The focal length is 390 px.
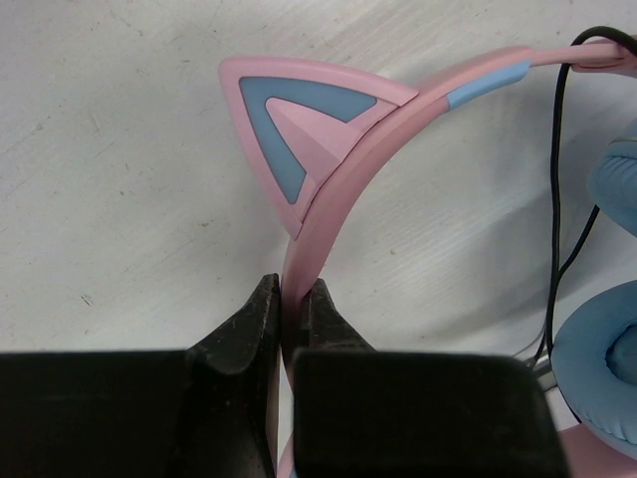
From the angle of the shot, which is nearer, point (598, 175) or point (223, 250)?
point (598, 175)

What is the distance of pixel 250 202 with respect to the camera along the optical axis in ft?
0.547

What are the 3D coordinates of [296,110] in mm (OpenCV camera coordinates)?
(-4, -36, 106)

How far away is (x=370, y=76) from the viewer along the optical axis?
103mm

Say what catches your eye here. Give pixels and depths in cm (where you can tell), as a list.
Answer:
- cat ear (299, 129): 10.7 cm
- cable (555, 199)
- headband (333, 184): 11.1 cm
- ear cup (597, 368): 16.0 cm

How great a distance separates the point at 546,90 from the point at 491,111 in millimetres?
25

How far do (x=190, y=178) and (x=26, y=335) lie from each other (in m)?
0.112

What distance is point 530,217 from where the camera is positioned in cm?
19.6

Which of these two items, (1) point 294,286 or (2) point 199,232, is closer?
(1) point 294,286

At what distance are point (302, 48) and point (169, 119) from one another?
0.055 meters

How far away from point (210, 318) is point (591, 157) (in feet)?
0.656

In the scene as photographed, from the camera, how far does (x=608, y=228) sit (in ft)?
0.682

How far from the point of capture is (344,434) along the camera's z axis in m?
0.031

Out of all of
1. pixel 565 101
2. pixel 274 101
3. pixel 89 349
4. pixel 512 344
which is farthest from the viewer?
pixel 512 344

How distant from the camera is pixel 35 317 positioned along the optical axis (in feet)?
0.582

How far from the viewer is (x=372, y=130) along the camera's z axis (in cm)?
10.7

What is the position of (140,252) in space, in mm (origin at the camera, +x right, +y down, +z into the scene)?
(-74, 4, 170)

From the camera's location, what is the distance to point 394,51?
5.73 inches
